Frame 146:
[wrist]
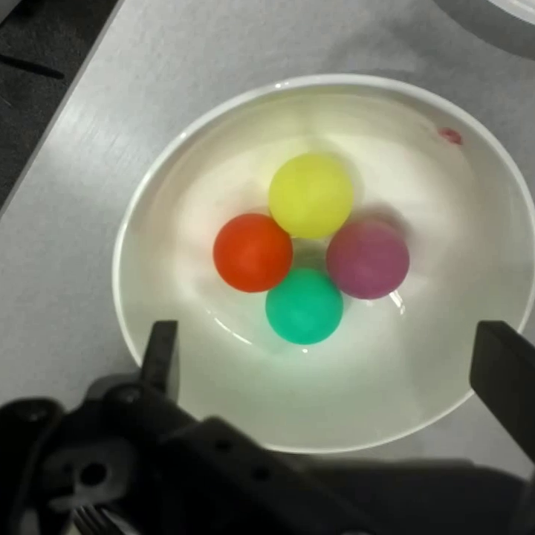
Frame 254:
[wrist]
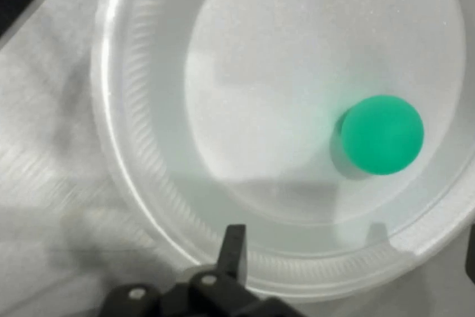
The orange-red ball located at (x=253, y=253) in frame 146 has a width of 1.5 inches.
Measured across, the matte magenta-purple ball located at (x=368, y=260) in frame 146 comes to 1.5 inches.
